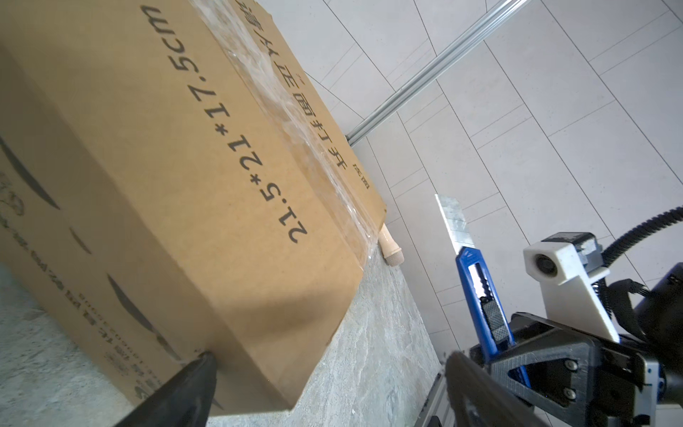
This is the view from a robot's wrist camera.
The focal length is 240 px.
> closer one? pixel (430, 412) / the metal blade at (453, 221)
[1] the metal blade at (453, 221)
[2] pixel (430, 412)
[1] the metal blade at (453, 221)
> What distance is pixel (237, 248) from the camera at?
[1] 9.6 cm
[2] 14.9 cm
[1] 9.6 cm
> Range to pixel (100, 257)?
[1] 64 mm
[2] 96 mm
[2] 96 mm
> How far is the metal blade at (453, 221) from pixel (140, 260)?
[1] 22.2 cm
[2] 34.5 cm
[1] 22.2 cm
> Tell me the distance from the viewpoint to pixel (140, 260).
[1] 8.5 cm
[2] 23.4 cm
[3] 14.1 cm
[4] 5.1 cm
[1] 8.5 cm
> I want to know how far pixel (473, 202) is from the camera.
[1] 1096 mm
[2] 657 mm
[2] 657 mm
